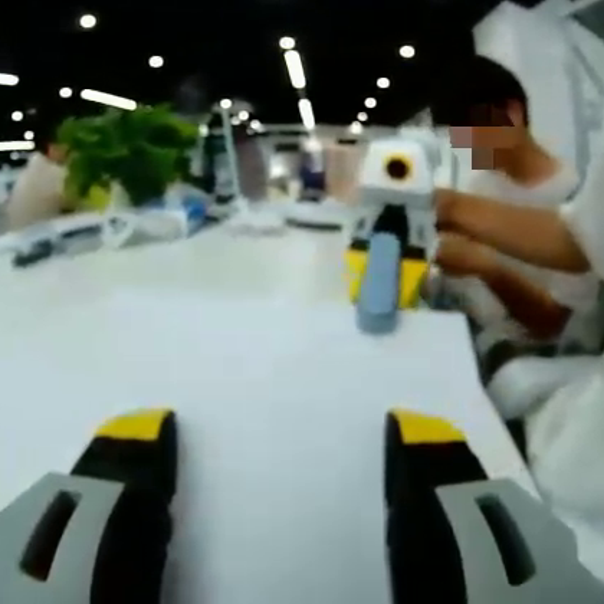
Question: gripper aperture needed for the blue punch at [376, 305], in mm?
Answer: 25 mm

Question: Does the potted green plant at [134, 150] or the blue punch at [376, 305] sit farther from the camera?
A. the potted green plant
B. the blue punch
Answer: A

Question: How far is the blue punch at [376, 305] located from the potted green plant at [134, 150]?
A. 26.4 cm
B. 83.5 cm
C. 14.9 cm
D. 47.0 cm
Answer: D

